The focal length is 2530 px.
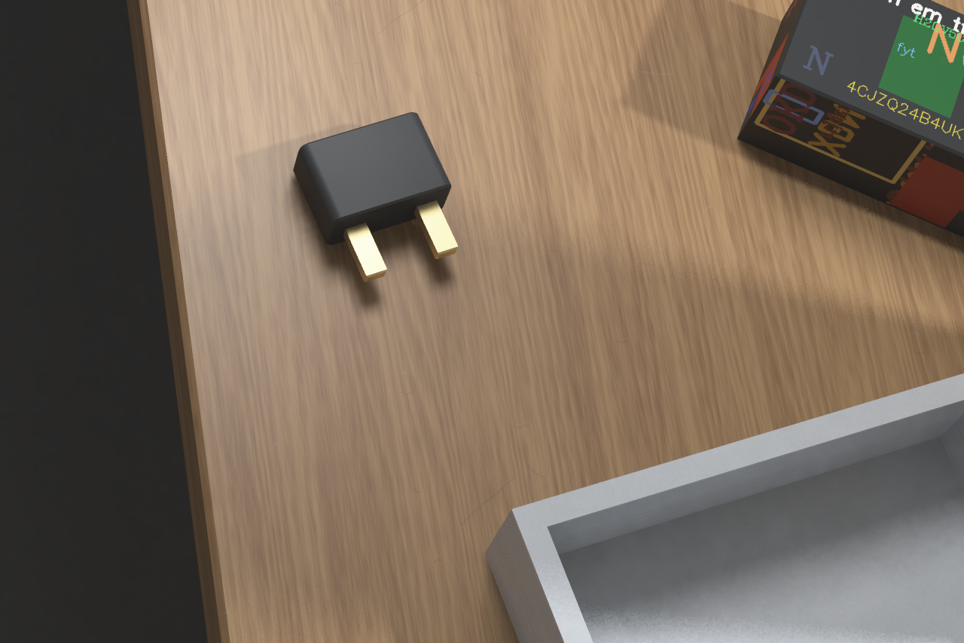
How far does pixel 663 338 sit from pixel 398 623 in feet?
0.38

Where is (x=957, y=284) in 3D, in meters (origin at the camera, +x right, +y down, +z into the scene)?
(0.141, -0.011, 0.749)

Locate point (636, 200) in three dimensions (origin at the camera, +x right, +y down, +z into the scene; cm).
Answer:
(4.5, -3.5, 73.9)

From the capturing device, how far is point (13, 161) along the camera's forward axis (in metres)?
1.45

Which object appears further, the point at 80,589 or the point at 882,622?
the point at 80,589

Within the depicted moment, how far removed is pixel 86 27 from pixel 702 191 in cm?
81.8

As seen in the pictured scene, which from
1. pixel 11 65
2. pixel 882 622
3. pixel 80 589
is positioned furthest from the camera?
pixel 11 65

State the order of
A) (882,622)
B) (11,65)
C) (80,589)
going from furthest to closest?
(11,65), (80,589), (882,622)

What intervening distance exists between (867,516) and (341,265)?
16.4cm

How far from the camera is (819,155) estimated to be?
74.5 cm

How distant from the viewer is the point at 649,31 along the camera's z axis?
0.76 meters

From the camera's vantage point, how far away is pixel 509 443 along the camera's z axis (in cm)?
69.9

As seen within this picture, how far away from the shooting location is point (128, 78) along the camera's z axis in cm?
148.6

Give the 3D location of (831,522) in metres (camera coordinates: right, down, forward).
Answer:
(0.098, 0.056, 0.705)

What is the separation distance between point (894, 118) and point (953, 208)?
0.04 metres

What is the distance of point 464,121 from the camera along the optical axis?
0.74 metres

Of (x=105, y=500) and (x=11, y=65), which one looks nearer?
(x=105, y=500)

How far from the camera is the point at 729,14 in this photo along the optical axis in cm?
77.2

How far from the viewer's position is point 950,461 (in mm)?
720

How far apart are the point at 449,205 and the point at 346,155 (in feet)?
0.12

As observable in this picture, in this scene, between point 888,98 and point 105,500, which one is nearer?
point 888,98

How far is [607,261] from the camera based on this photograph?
0.73 m

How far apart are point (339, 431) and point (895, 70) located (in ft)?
0.63
